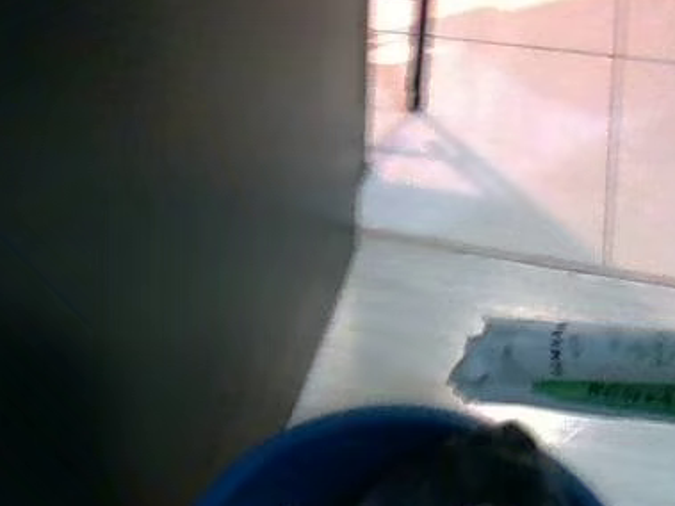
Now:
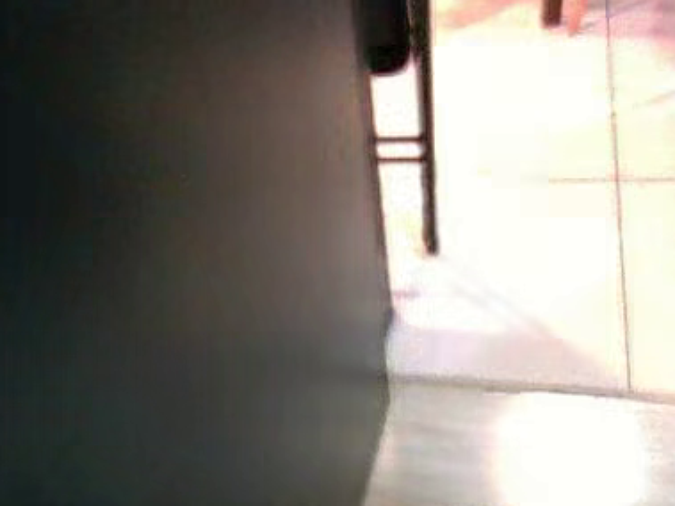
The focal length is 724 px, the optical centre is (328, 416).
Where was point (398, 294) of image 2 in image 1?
[374, 148]
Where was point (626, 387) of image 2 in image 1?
[601, 264]
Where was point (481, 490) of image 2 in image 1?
[441, 348]
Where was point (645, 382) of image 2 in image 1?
[622, 260]
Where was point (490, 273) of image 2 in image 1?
[474, 137]
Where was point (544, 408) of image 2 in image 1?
[514, 275]
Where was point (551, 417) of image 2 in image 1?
[520, 284]
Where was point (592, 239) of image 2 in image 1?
[583, 114]
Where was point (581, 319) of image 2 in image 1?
[563, 192]
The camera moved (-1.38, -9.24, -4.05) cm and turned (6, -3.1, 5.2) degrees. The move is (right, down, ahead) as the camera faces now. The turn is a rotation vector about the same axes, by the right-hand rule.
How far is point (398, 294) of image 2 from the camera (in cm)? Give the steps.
In image 1: (374, 148)
Lens distortion: small
Without the rotation = (374, 148) rotated by (-6, 3.1, -5.2) degrees = (391, 226)
Disparity in y = 226 - 294 = -68 px
Pixels from centre = 226 - 416 = -190 px
Depth = (focal length × move down - pixels from centre × move ahead) / disparity = (724 × (-9.24) - (-190) × (-4.05)) / (-68) = (-6689.76 - 769.5) / (-68) = -7459.26 / (-68) = 109.7 cm
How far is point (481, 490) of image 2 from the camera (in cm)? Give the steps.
In image 1: (441, 348)
Lens distortion: small
Without the rotation = (441, 348) rotated by (-6, 3.1, -5.2) degrees = (478, 412)
Disparity in y = 412 - 490 = -78 px
Pixels from centre = 412 - 416 = -4 px
Depth = (focal length × move down - pixels from centre × move ahead) / disparity = (724 × (-9.24) - (-4) × (-4.05)) / (-78) = (-6689.76 - 16.2) / (-78) = -6705.96 / (-78) = 86.0 cm
